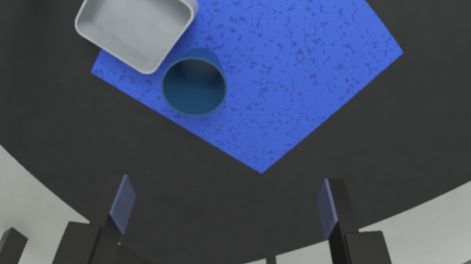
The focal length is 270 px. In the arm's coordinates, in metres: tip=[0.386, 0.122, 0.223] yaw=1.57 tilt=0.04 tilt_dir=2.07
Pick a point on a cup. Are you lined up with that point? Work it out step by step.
Cup: pixel (194, 84)
Spot straight below the gripper: (231, 32)
Error right in the picture ≈ -0.059 m
Error up in the picture ≈ -0.081 m
Picture right, in the arm's axes = (cos(yaw), sin(yaw)) = (cos(1.57), sin(1.57)) = (0.001, 1.000)
Picture up, in the arm's axes = (-sin(yaw), cos(yaw)) = (-1.000, 0.001)
Move = error right * picture right + error up * picture up = -0.059 * (0.001, 1.000) + (-0.081) * (-1.000, 0.001) = (0.081, -0.059) m
Goal = tip + move = (0.386, 0.122) + (0.081, -0.059) = (0.467, 0.063) m
Length of the move = sqrt(0.081^2 + (-0.059)^2) = 0.100 m
Lined up (within 0.02 m)? 0.100 >= 0.02, so no
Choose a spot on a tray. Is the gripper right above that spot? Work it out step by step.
Tray: pixel (135, 13)
Spot straight below the gripper: (231, 32)
Error right in the picture ≈ -0.140 m
Error up in the picture ≈ 0.040 m
Picture right, in the arm's axes = (cos(yaw), sin(yaw)) = (cos(1.57), sin(1.57)) = (0.001, 1.000)
Picture up, in the arm's axes = (-sin(yaw), cos(yaw)) = (-1.000, 0.001)
Move = error right * picture right + error up * picture up = -0.140 * (0.001, 1.000) + 0.040 * (-1.000, 0.001) = (-0.040, -0.140) m
Goal = tip + move = (0.386, 0.122) + (-0.040, -0.140) = (0.346, -0.018) m
Length of the move = sqrt((-0.040)^2 + (-0.140)^2) = 0.146 m
Lined up (within 0.02 m)? 0.146 >= 0.02, so no
